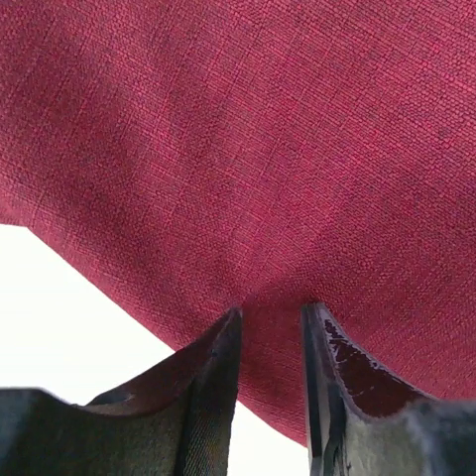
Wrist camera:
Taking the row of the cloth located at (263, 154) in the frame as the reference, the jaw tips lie below it.
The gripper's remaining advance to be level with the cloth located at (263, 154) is 2.3 cm.
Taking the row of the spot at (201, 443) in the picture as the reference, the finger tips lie above it.
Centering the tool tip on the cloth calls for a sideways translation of 0.3 cm to the left.
